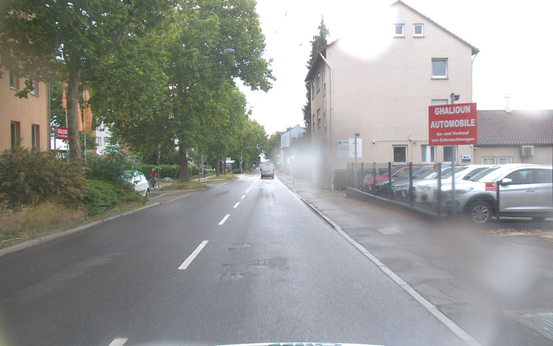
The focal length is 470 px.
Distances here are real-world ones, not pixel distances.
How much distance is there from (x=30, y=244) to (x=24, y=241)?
0.16 m

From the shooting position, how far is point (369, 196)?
20212mm

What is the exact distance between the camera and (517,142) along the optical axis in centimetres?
3498

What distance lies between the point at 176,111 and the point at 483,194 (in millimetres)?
24127

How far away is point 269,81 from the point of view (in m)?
41.5

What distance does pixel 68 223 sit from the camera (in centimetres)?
1206

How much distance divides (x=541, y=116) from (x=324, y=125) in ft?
62.1

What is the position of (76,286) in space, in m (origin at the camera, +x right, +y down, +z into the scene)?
(-2.73, 1.48, 6.20)

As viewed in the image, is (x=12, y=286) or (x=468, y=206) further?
(x=468, y=206)

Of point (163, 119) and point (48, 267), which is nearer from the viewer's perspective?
point (48, 267)

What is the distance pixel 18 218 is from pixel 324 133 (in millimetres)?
27738

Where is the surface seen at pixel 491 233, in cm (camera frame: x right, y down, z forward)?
(517, 149, 1143)

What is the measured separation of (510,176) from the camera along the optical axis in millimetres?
14334

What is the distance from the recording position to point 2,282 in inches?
253

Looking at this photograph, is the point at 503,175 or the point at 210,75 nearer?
the point at 503,175

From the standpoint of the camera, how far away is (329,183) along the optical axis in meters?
33.2

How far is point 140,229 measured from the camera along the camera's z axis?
40.3 ft

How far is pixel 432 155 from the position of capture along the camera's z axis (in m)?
34.0

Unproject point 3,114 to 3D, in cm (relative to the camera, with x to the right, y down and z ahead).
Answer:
(-1217, -231, 2041)

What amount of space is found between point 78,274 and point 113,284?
41.5 inches

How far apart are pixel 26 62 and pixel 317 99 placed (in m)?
27.8

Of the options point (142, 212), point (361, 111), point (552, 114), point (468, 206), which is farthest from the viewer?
point (552, 114)

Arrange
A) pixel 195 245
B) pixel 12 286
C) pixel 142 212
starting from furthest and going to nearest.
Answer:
pixel 142 212 > pixel 195 245 > pixel 12 286
